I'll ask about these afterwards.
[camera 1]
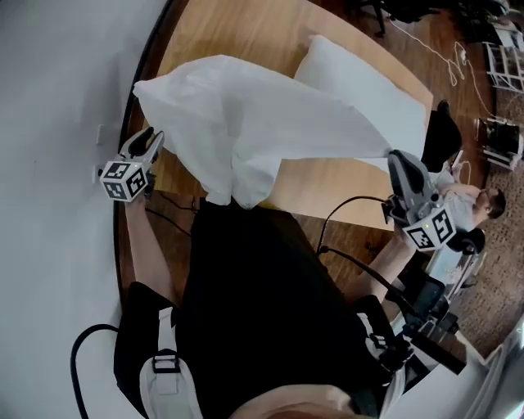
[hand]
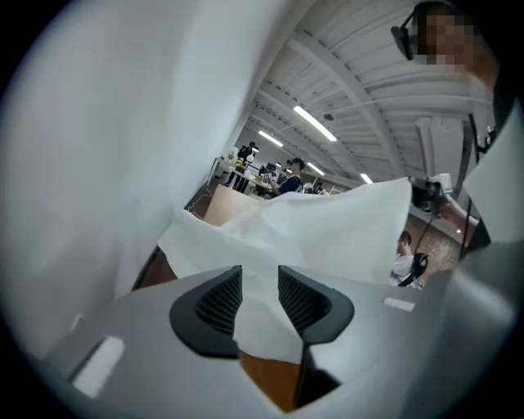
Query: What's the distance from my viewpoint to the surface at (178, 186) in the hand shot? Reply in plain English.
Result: Estimated at 0.99 m.
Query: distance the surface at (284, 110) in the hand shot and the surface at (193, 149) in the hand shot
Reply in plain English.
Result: Approximately 3.65 m.
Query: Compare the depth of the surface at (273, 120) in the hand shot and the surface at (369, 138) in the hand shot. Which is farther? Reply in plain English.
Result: My answer is the surface at (273, 120) in the hand shot.
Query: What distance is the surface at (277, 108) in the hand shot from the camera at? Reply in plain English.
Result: About 3.28 m.
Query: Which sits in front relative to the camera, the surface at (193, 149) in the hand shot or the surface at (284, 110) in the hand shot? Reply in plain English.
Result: That's the surface at (193, 149) in the hand shot.
